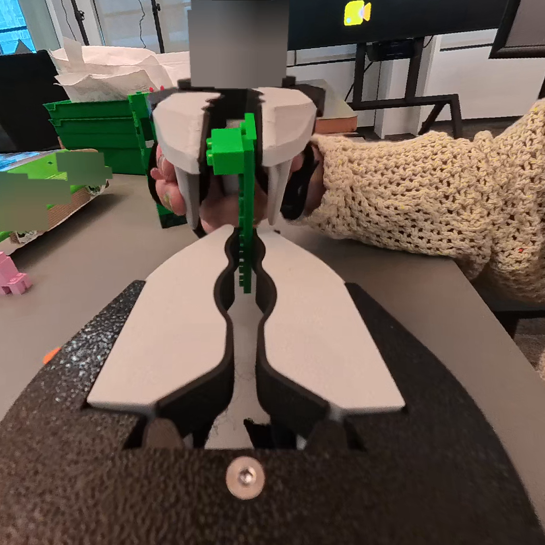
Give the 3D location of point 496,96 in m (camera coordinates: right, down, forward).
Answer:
(2.191, -1.789, 3.342)

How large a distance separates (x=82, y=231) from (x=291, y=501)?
41.9cm

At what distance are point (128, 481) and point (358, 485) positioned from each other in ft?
0.11

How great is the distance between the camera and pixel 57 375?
0.07 metres

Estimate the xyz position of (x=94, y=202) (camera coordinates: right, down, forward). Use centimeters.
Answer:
(-27.7, -11.3, 46.7)

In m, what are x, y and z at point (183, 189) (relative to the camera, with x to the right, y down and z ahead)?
(-0.041, -0.039, 0.141)

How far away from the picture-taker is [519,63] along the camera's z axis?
10.431 ft

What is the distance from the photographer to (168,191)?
183 mm

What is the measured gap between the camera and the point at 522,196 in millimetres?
255

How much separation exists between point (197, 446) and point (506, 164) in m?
0.29

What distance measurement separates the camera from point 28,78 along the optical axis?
3.722ft

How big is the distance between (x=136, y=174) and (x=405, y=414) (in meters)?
0.61

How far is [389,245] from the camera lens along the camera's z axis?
0.977 feet

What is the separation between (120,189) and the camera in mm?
508

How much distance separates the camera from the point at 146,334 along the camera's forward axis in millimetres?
77

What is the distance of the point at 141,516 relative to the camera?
0.152ft

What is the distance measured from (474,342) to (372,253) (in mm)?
110
